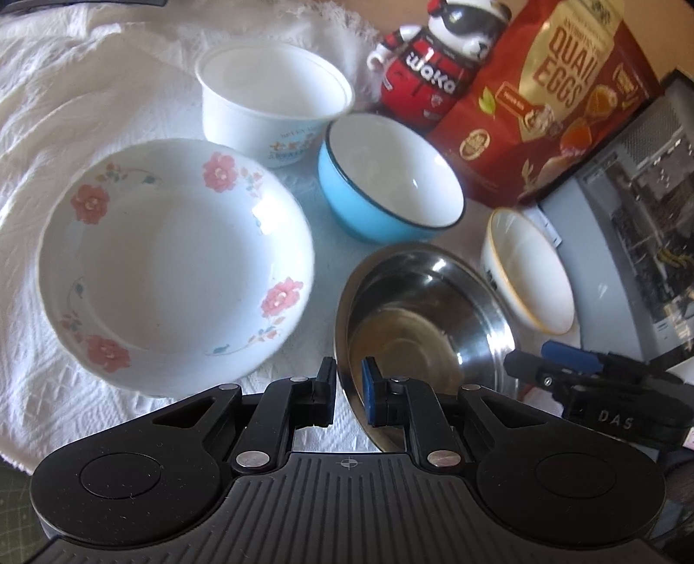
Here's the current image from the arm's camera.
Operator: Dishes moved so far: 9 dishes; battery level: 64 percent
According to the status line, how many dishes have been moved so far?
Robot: A total of 9 dishes have been moved so far.
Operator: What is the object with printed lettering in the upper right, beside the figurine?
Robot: A red bag of quail eggs
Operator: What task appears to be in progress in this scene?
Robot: The gripper appears to be handling or arranging dishes on a cloth-covered surface.
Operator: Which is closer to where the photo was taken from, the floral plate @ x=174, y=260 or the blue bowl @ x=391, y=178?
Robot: The floral plate.
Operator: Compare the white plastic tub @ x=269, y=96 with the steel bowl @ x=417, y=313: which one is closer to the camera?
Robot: The steel bowl.
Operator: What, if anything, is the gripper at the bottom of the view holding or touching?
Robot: The rim of a metal bowl
